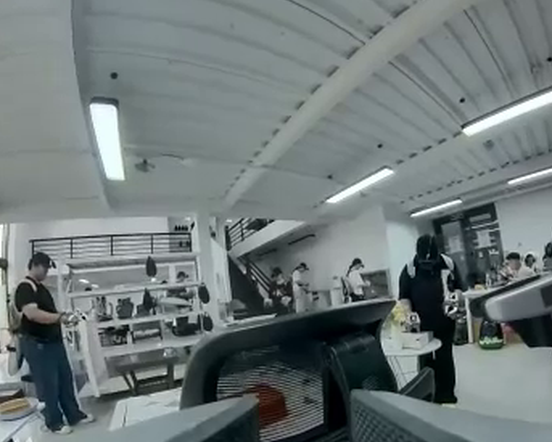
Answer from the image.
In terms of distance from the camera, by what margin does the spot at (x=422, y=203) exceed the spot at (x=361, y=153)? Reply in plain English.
The camera's distance to the spot at (x=422, y=203) is greater than its distance to the spot at (x=361, y=153) by 1.1 m.
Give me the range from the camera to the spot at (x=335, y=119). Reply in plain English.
From the look of it, the spot at (x=335, y=119) is 2.6 m from the camera.
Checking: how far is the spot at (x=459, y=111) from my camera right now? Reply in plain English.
The camera is separated from the spot at (x=459, y=111) by 2.3 m.
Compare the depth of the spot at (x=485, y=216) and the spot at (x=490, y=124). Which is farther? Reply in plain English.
Comparing how far the spot at (x=485, y=216) and the spot at (x=490, y=124) are from the camera, the farther is the spot at (x=485, y=216).
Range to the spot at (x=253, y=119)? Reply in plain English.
Measured from the camera, the spot at (x=253, y=119) is 2.5 m away.
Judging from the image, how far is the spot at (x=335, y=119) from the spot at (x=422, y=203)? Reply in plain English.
From the spot at (x=335, y=119) to the spot at (x=422, y=203) it is 3.0 m.
